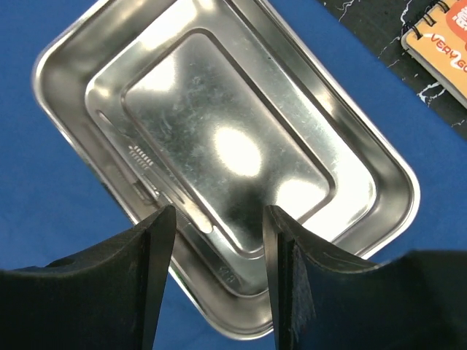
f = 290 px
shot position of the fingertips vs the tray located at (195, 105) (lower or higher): Lower.
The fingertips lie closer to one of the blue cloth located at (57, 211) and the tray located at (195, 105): the tray.
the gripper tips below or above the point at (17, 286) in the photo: Above.
